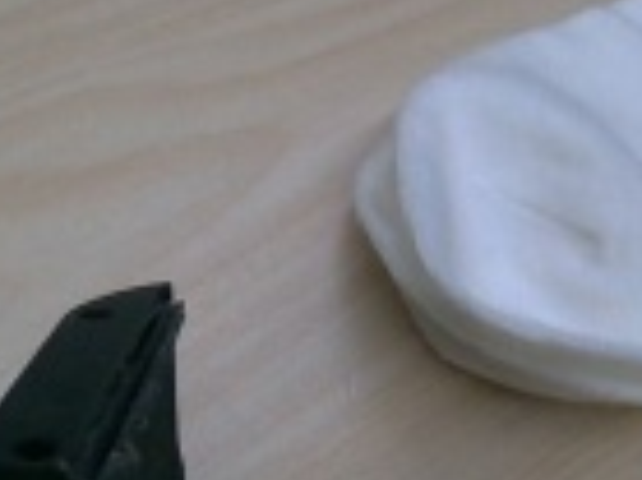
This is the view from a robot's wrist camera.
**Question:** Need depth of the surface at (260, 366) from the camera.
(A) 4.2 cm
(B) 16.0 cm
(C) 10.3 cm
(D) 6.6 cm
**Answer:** B

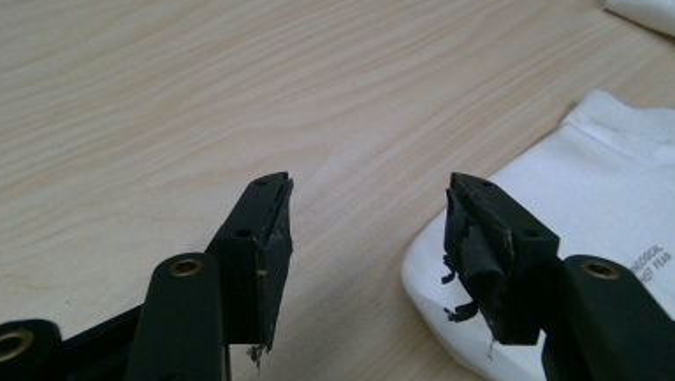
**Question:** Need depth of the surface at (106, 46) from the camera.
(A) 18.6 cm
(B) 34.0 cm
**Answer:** A

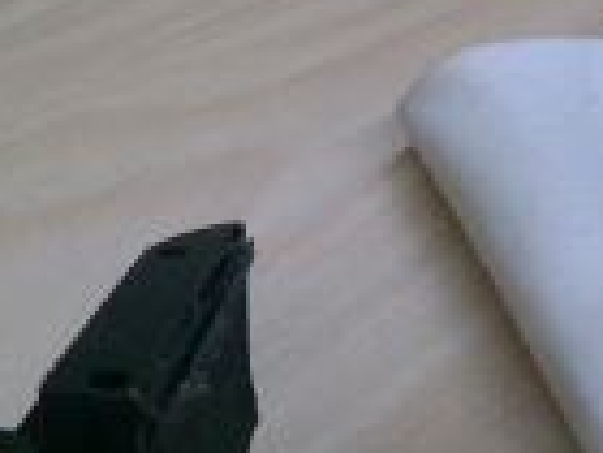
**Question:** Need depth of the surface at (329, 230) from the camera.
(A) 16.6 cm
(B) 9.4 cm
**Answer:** A

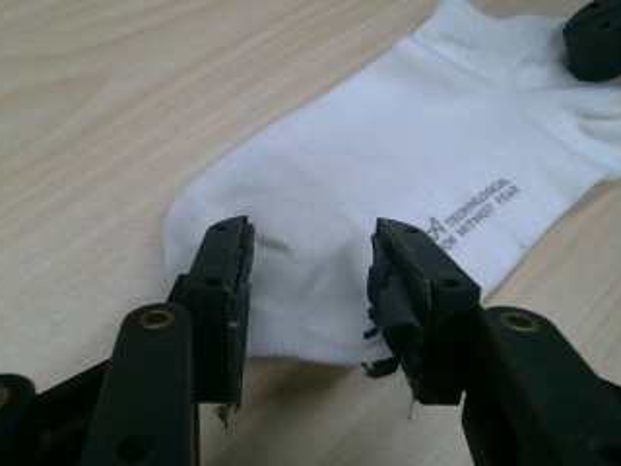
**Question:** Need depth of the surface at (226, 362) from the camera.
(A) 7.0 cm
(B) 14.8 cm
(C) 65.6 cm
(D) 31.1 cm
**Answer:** A

